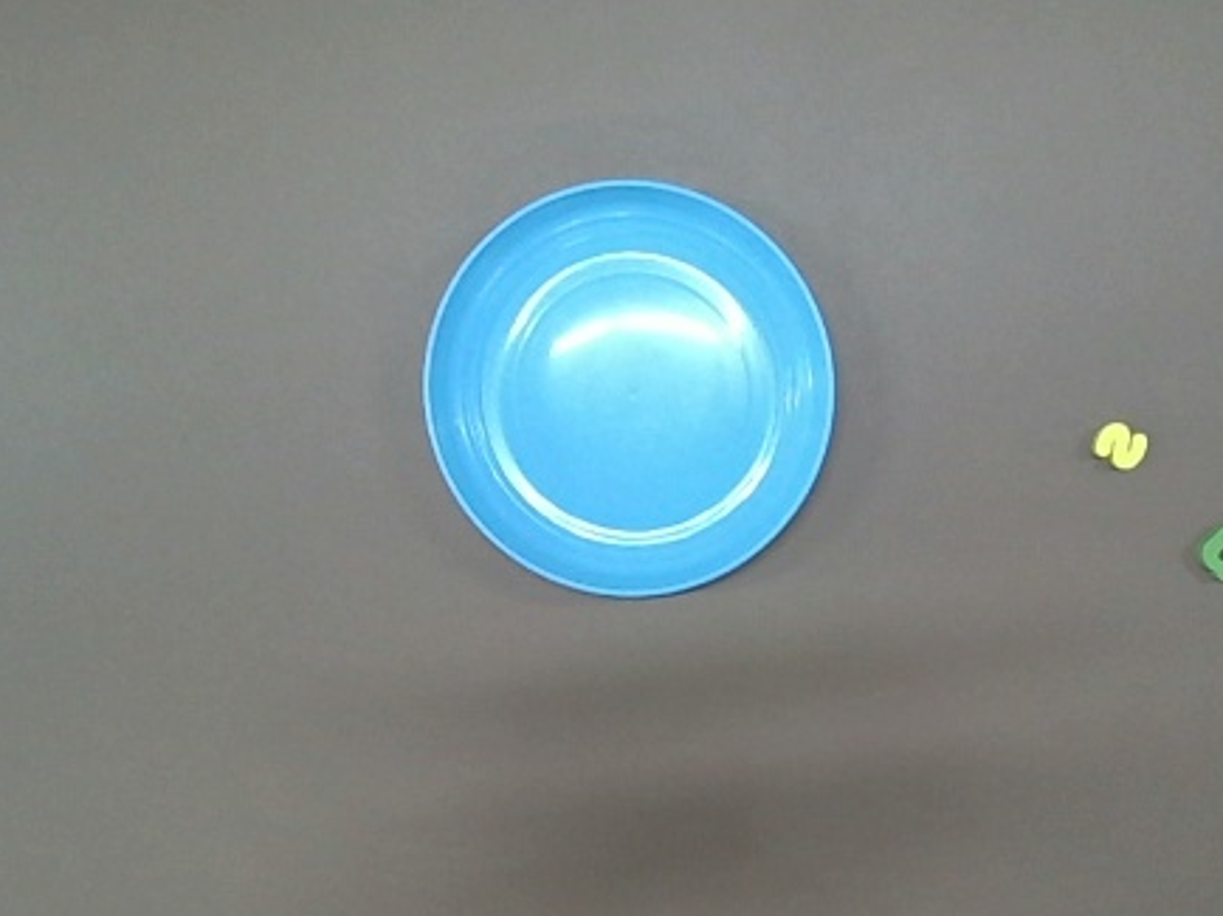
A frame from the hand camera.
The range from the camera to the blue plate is 542 mm.
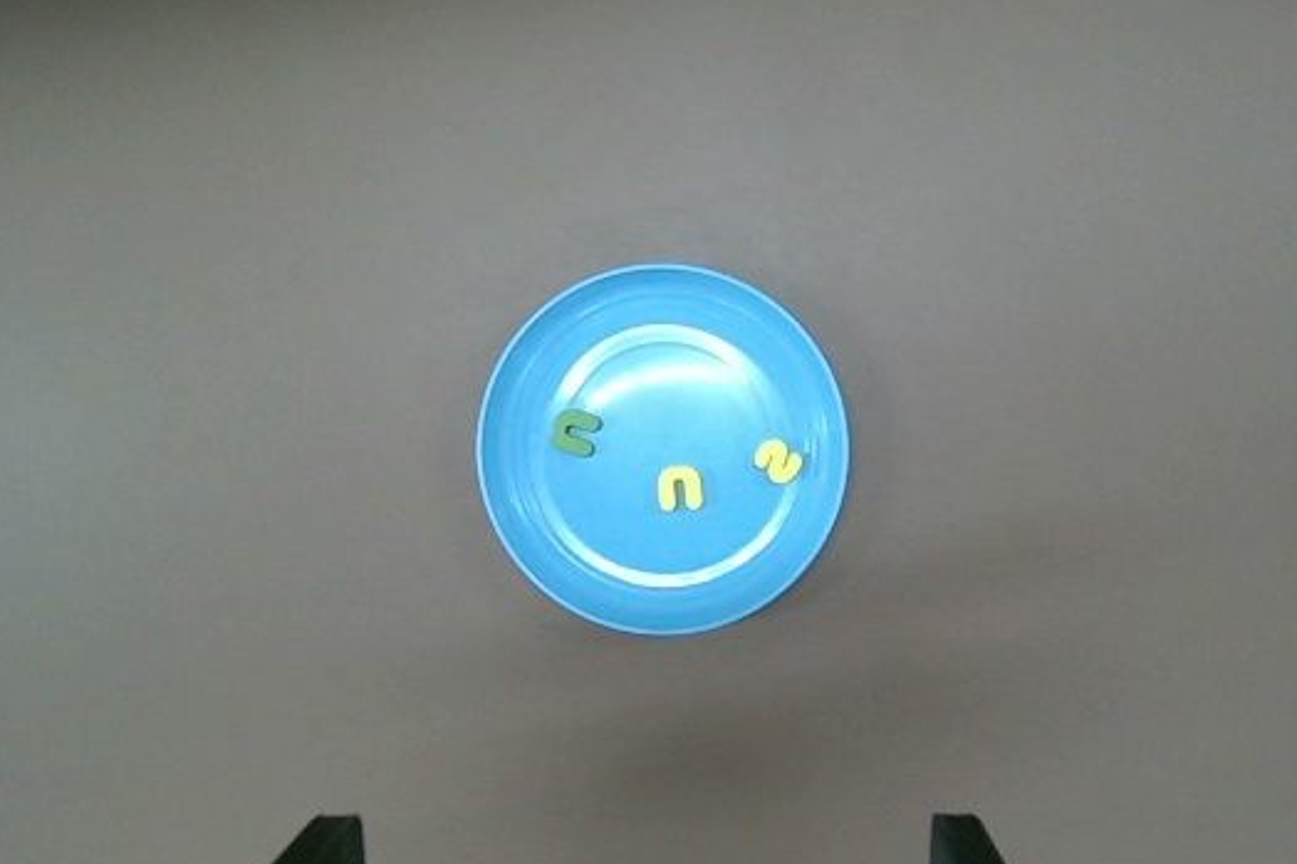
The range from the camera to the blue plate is 529 mm.
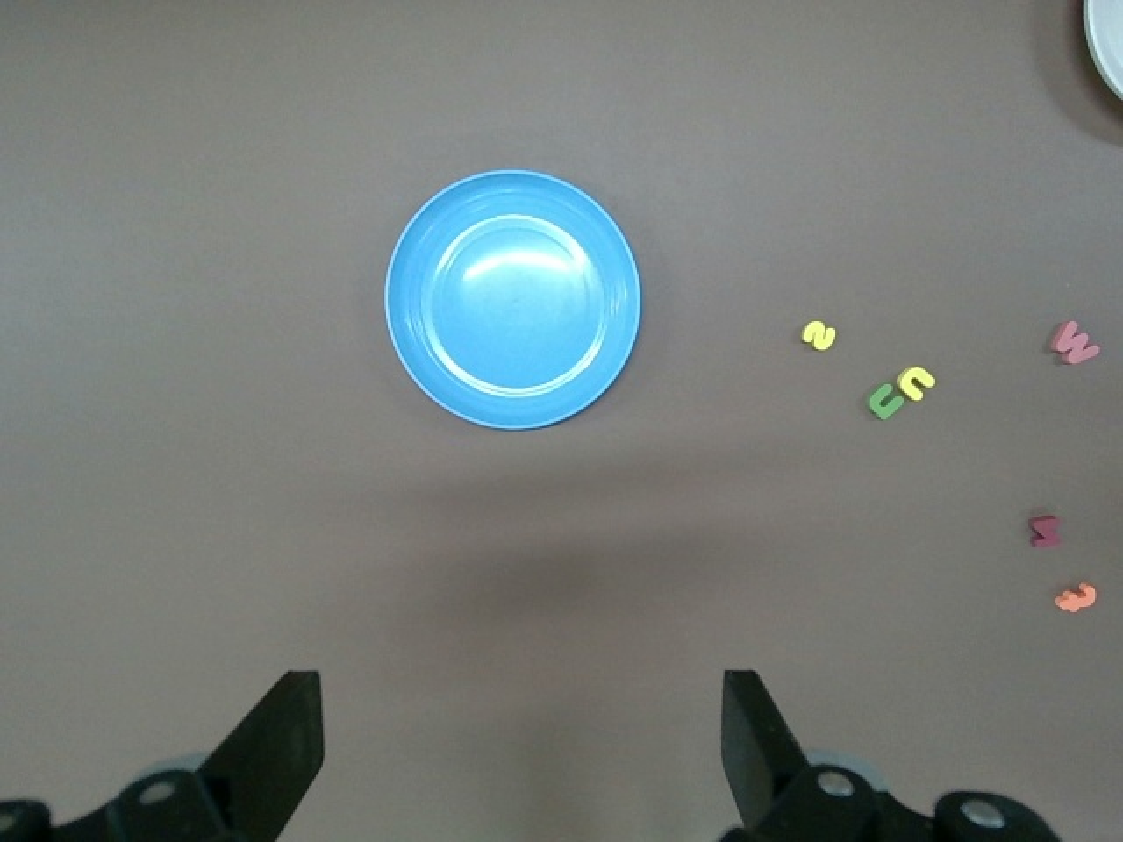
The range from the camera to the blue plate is 541 mm.
